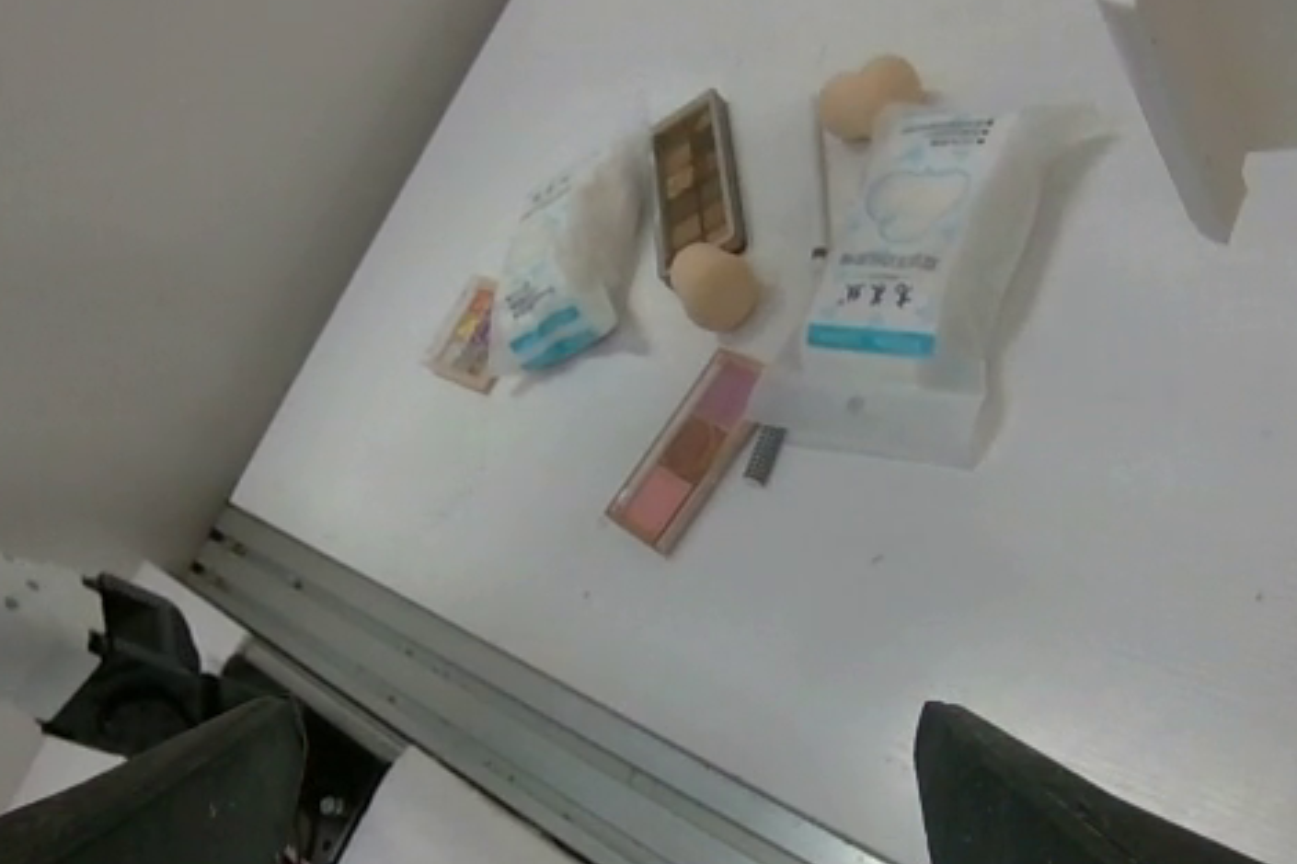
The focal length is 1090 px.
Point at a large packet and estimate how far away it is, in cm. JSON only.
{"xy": [881, 374], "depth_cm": 46.4}
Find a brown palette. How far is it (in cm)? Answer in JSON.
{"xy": [696, 197], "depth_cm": 61.7}
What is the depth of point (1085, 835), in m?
0.095
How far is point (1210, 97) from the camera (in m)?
0.233
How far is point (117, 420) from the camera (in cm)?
80.9
